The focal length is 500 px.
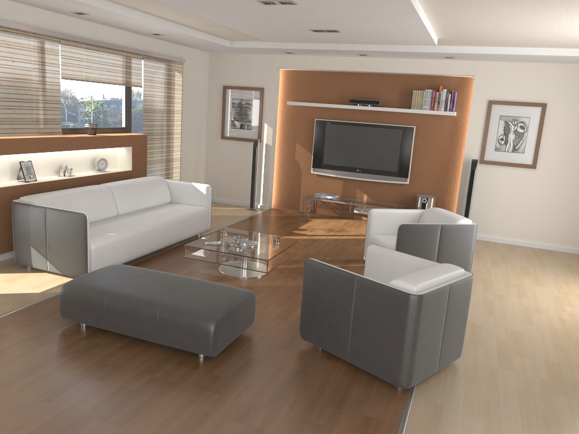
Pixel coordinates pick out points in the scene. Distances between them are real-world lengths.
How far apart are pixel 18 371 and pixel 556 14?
4816mm

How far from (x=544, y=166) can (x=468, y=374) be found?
14.9 feet

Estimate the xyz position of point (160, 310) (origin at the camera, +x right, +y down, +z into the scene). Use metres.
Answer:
(-0.86, 0.62, 3.34)

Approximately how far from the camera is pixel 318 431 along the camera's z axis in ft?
8.78

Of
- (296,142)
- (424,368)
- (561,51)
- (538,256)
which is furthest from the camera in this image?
(296,142)

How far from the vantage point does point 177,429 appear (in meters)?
2.61

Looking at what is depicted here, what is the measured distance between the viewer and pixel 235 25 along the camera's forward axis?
535cm

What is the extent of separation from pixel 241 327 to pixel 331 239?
3339mm

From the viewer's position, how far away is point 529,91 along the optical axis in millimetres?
6800

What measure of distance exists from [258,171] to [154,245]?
11.0ft

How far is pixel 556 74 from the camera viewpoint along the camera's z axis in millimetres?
6656

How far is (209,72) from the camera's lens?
8.43 meters

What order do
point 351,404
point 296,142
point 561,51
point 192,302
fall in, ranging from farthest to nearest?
point 296,142
point 561,51
point 192,302
point 351,404

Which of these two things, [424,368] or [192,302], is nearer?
[424,368]

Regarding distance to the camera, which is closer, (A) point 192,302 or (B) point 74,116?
(A) point 192,302

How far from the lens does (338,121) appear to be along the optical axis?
7967 millimetres

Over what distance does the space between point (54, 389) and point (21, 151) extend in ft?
10.1

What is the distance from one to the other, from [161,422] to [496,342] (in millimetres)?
2630

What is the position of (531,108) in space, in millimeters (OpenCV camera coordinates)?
(3295, -1472, 6819)

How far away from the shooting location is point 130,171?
6721mm

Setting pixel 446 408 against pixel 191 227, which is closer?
pixel 446 408

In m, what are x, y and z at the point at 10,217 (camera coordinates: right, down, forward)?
(-2.81, 0.00, 5.06)

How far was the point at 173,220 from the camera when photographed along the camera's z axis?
570cm
